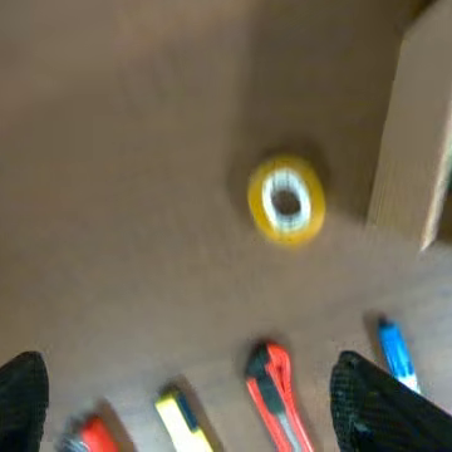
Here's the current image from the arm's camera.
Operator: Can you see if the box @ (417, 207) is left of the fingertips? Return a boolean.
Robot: False
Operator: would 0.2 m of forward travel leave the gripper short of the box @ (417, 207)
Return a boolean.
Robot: False
